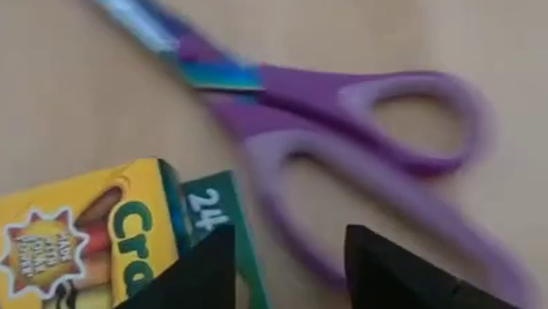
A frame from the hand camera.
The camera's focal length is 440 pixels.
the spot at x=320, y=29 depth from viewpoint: 15.8 centimetres
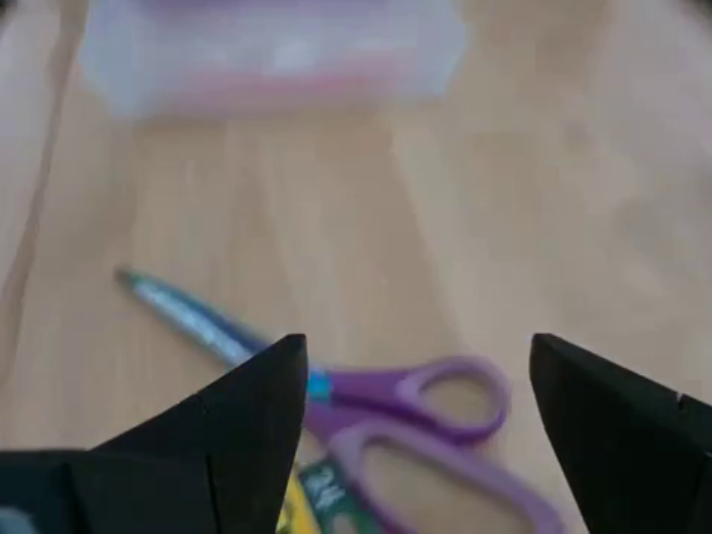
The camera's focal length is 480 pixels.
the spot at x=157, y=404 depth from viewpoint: 19.3 centimetres
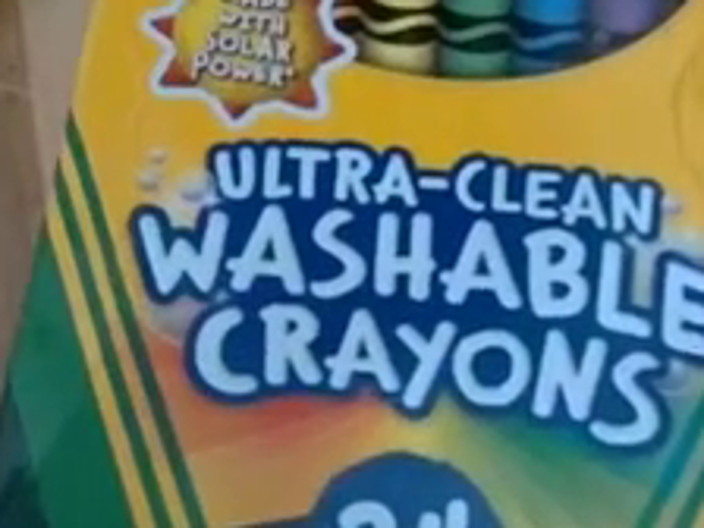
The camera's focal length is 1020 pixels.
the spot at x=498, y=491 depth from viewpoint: 8.5 centimetres
